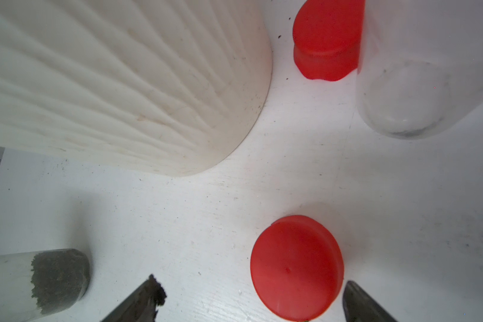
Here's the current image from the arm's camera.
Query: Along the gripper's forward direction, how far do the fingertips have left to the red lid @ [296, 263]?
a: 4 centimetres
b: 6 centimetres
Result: a: 4 centimetres
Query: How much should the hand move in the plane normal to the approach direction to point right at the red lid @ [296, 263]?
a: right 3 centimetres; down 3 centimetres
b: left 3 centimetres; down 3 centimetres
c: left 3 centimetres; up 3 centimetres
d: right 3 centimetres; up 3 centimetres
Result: a: right 3 centimetres; down 3 centimetres
